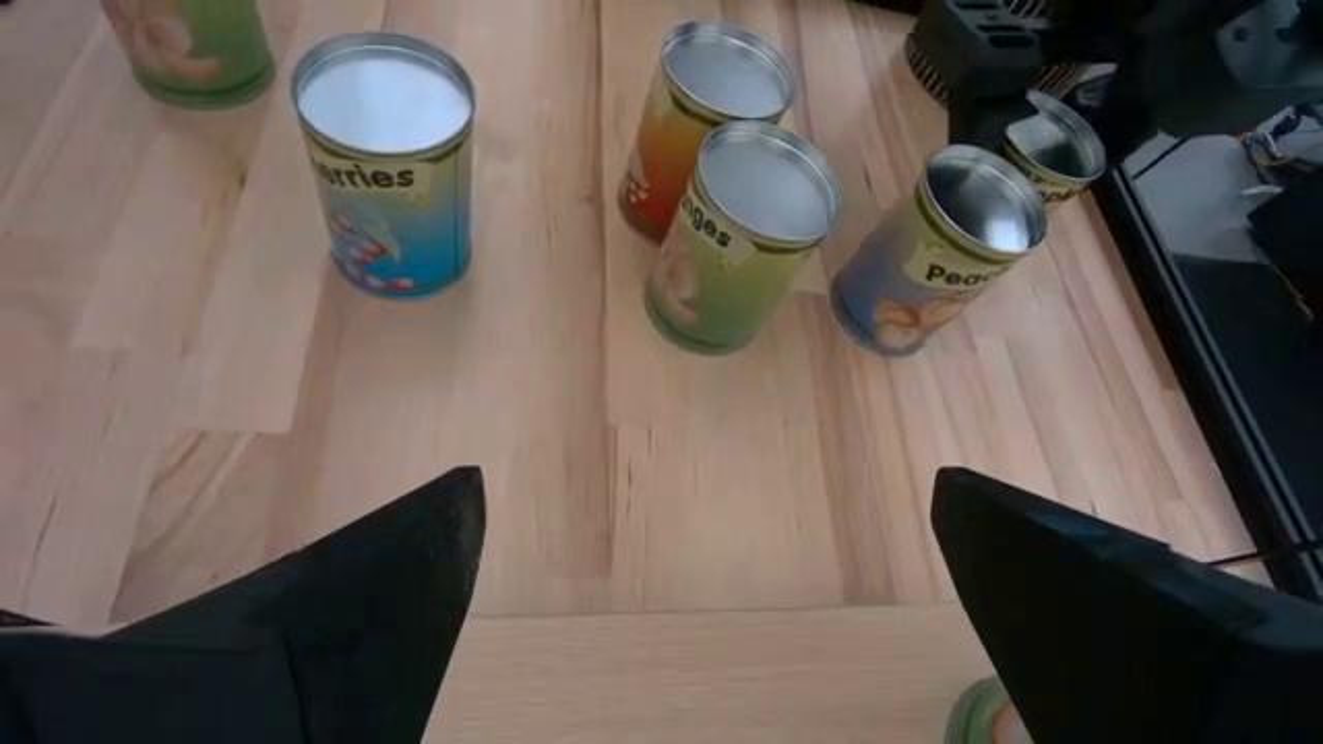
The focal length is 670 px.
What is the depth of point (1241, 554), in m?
0.39
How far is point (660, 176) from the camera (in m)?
0.34
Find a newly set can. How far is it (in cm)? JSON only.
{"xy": [759, 203], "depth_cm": 28.7}
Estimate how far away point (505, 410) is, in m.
0.32
